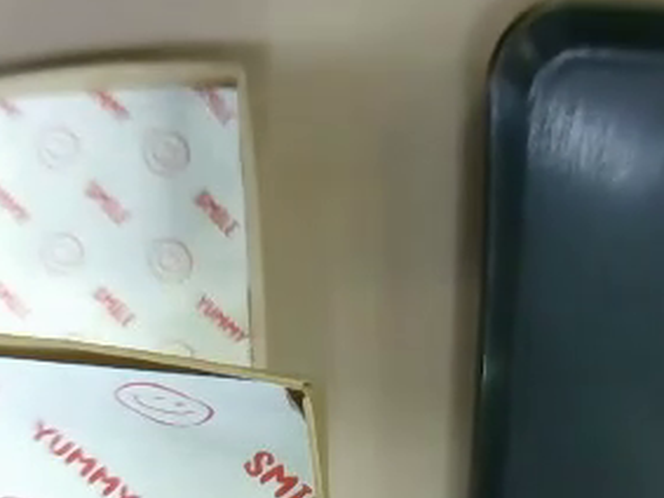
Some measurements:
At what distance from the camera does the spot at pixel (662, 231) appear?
approximately 32.2 cm

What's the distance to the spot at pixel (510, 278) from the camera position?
approximately 32.6 cm

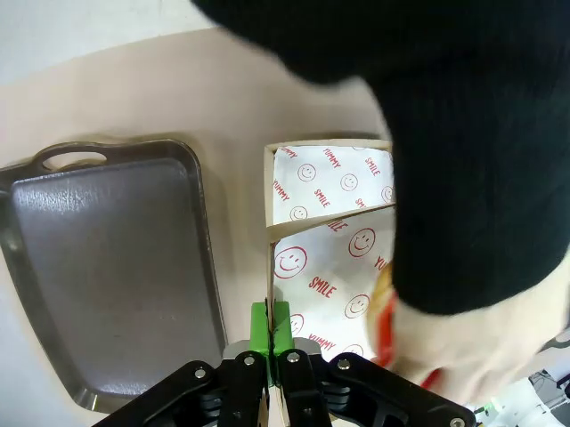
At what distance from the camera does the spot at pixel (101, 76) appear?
approximately 27.7 cm

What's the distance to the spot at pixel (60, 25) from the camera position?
approximately 25.2 cm

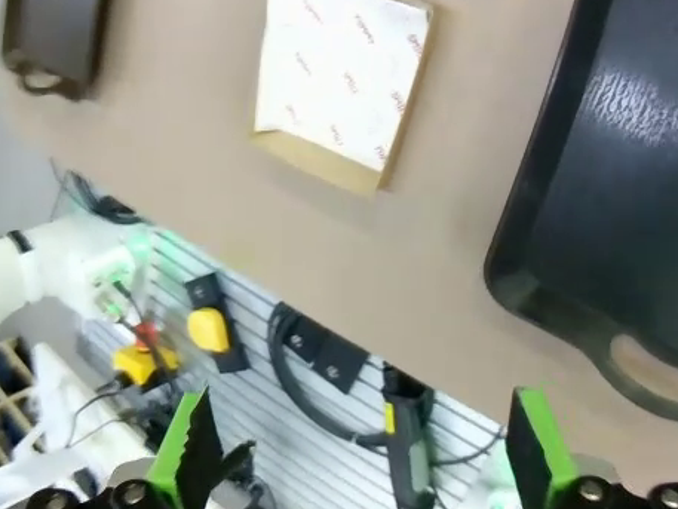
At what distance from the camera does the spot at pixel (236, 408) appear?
approximately 80.2 cm

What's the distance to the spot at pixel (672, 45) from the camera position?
approximately 26.4 cm

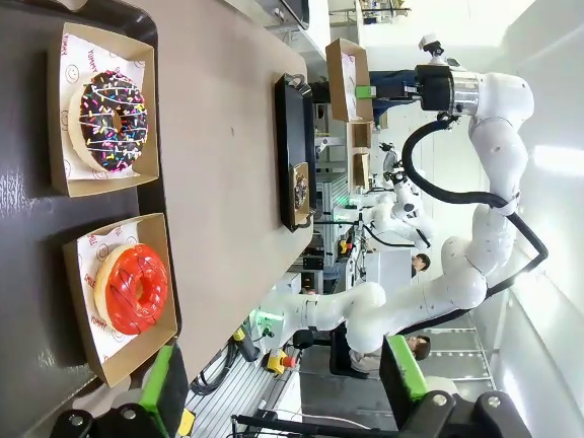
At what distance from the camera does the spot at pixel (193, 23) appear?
approximately 48.7 cm

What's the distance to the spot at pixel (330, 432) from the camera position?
approximately 84.3 cm

